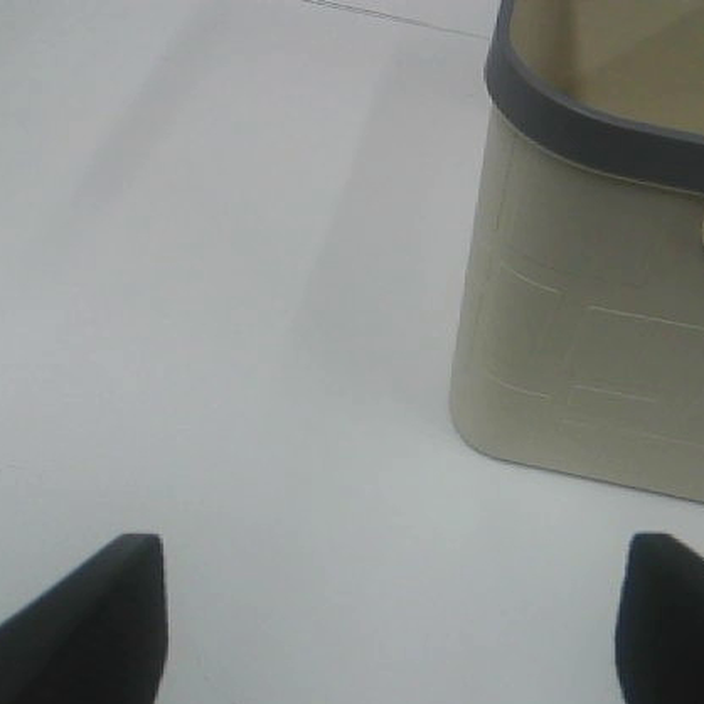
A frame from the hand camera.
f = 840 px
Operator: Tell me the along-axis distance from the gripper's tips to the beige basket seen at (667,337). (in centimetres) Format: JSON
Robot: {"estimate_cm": 21}
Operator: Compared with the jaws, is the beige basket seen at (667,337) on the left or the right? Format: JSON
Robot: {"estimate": "right"}
